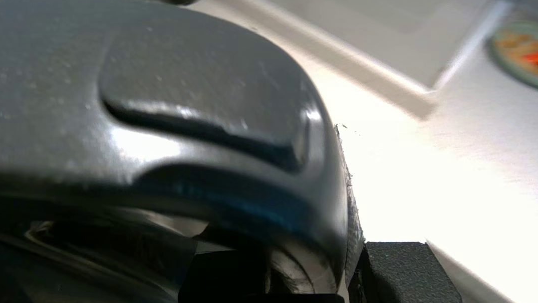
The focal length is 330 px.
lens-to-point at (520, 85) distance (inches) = 24.1
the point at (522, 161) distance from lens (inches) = 20.1
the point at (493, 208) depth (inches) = 17.9
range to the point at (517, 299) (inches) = 14.9
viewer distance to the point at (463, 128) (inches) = 21.7
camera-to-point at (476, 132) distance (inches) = 21.5
